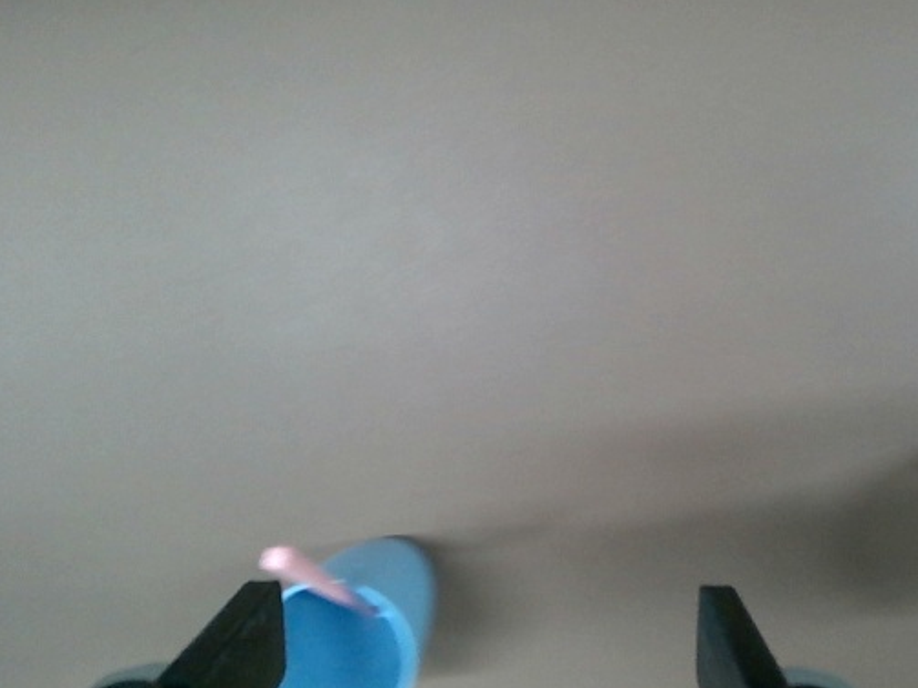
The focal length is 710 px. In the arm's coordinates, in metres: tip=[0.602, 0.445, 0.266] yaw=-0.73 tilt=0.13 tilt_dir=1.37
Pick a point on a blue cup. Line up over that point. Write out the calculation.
Blue cup: pixel (349, 656)
Where the gripper would land: (551, 441)
Error right in the image ~ -0.109 m
Error up in the image ~ -0.108 m
Image right, in the arm's axes = (cos(yaw), sin(yaw)) = (cos(-0.73), sin(-0.73)) = (0.745, -0.667)
Image up, in the arm's axes = (-sin(yaw), cos(yaw)) = (0.667, 0.745)
Move = error right * image right + error up * image up = -0.109 * (0.745, -0.667) + (-0.108) * (0.667, 0.745) = (-0.153, -0.008) m
Goal = tip + move = (0.602, 0.445) + (-0.153, -0.008) = (0.449, 0.437) m
Distance to move = sqrt((-0.153)**2 + (-0.008)**2) = 0.153 m
Lined up before the move (within 0.02 m)? 0.153 >= 0.02, so no
